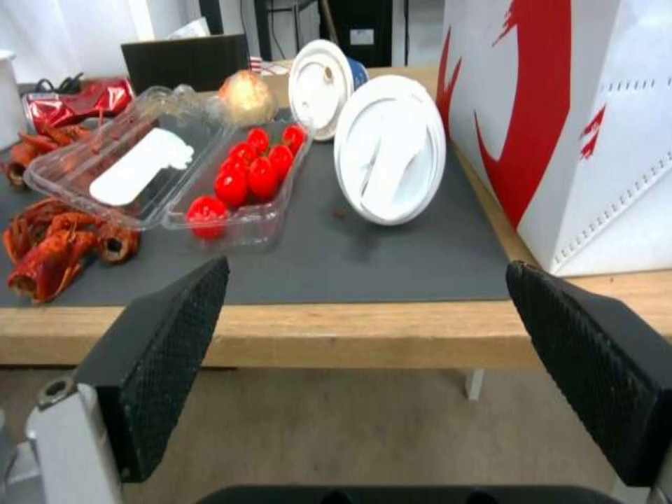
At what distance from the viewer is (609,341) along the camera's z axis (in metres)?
0.079

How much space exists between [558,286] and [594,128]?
14.5 centimetres

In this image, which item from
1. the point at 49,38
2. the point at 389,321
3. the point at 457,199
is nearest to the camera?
the point at 389,321

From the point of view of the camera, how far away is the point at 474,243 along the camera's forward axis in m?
0.276

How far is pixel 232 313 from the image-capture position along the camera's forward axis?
241mm

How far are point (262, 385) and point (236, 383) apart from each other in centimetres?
9.4

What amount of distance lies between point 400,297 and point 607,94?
0.148m

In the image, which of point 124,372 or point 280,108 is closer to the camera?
point 124,372

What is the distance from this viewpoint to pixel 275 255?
28.4 cm

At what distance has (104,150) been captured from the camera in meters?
0.324

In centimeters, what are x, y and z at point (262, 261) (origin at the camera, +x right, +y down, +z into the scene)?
(-6.1, 0.6, 28.0)

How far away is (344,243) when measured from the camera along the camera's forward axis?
0.290m

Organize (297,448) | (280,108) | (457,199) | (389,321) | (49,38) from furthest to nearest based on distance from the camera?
(297,448) > (49,38) > (280,108) > (457,199) > (389,321)

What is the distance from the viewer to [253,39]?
1.375m

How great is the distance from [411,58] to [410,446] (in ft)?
7.492

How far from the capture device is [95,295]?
0.261m

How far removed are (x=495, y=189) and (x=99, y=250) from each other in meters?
0.341

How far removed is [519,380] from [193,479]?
1030mm

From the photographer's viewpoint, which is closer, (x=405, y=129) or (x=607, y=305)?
(x=607, y=305)

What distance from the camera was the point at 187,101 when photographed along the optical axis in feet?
1.427

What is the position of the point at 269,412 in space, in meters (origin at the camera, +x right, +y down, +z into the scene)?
(-0.217, 0.386, 1.091)

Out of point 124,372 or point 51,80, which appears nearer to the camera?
point 124,372

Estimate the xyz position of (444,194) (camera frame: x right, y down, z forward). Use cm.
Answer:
(10.4, -4.2, 33.4)
